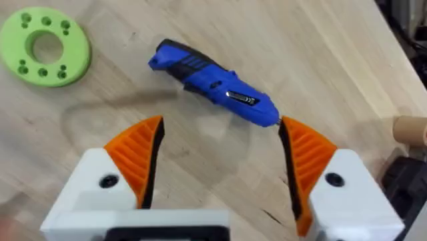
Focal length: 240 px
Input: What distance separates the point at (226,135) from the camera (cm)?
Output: I'd estimate 28.6 cm.
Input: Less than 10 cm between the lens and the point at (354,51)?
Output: no
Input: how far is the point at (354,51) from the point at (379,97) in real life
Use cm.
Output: Approximately 8.1 cm.
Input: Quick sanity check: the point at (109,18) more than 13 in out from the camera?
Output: no
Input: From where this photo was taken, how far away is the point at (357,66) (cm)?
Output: 31.6 cm or so.
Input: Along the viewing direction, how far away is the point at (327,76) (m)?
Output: Close to 0.309 m.
